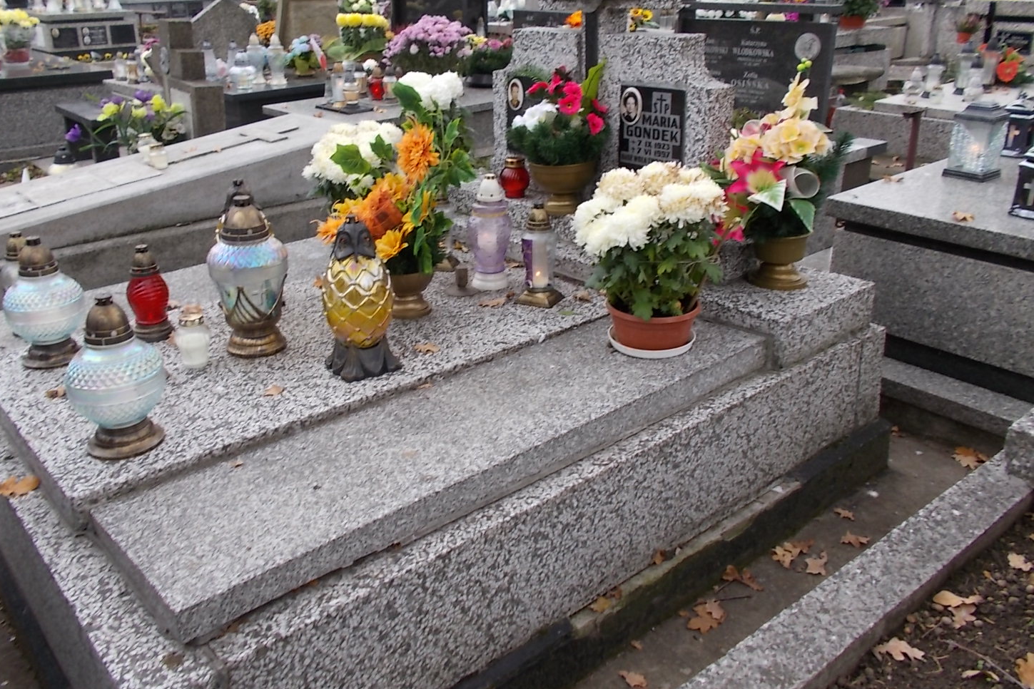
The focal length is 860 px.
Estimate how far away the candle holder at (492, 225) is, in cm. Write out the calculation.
Edges: (489, 172), (489, 291)
Real size ≈ 36.0 cm
Apparent size = 291 - 172 = 119 px
Distance from the camera = focal length * real size / apparent size = 860 * 36.0 / 119 = 260.2 cm
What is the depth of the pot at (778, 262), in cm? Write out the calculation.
Edges: (748, 279), (806, 280)
Real size ≈ 16.0 cm
Apparent size = sqrt((806 - 748)^2 + (280 - 279)^2) = 58 px
Distance from the camera = focal length * real size / apparent size = 860 * 16.0 / 58 = 237.2 cm
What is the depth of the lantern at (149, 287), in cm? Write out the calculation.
Edges: (136, 245), (159, 342)
Real size ≈ 25.4 cm
Apparent size = sqrt((159 - 136)^2 + (342 - 245)^2) = 100 px
Distance from the camera = focal length * real size / apparent size = 860 * 25.4 / 100 = 218.4 cm
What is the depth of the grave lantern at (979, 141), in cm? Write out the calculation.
Edges: (984, 101), (970, 180)
Real size ≈ 27.9 cm
Apparent size = sqrt((984 - 970)^2 + (180 - 101)^2) = 80 px
Distance from the camera = focal length * real size / apparent size = 860 * 27.9 / 80 = 299.9 cm
